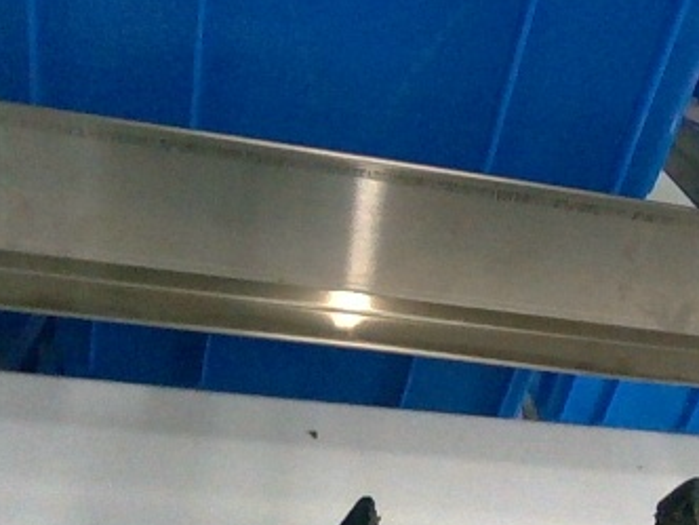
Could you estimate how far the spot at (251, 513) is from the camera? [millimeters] 414
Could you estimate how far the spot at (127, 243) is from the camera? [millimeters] 376
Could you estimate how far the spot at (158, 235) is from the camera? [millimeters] 374
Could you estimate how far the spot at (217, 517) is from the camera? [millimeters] 410
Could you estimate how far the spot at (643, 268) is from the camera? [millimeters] 389
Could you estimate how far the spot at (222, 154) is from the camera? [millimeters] 355
